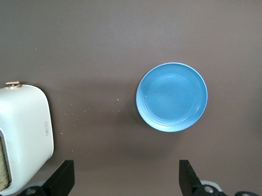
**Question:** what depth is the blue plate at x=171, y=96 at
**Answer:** 19.9 in.

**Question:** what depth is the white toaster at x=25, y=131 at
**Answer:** 15.6 in.

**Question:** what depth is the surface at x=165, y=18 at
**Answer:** 18.2 in.

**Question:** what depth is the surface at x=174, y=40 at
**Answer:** 18.8 in.

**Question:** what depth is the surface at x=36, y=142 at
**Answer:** 17.4 in.

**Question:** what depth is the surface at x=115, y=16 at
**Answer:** 18.3 in.

